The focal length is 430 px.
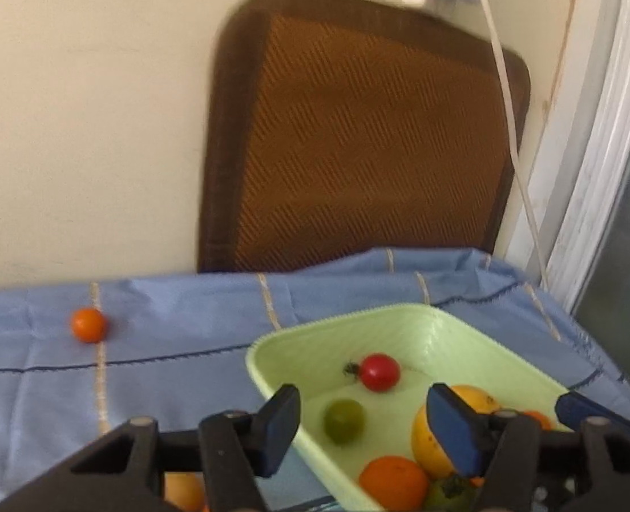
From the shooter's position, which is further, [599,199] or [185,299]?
[599,199]

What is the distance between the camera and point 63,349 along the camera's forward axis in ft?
1.010

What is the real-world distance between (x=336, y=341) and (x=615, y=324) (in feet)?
1.320

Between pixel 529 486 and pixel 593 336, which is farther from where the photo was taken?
pixel 593 336

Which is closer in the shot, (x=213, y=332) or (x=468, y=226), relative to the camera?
(x=213, y=332)

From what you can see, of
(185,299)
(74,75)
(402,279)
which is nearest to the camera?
(74,75)

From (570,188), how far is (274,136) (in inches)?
16.24

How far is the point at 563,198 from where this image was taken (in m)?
0.514

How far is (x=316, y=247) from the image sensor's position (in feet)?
1.428

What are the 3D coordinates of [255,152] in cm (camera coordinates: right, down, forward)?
(-5.3, -9.1, 36.6)

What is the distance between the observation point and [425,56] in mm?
376

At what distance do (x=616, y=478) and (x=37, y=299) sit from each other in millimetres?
410

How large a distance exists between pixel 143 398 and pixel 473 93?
429 millimetres

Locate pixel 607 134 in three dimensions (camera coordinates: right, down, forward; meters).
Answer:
(0.362, -0.165, 0.432)

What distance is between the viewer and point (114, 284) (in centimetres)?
36.7

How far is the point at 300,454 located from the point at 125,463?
17.9cm

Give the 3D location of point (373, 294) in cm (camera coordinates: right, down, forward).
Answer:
(5.7, 3.7, 41.0)

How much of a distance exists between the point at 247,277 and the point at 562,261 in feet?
1.345

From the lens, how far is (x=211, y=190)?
1.209 feet

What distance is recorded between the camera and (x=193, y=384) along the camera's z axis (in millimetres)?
294

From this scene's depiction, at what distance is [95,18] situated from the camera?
0.910 ft

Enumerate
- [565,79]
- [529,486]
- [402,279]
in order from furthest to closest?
[565,79] > [402,279] > [529,486]

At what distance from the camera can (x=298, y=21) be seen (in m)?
0.318
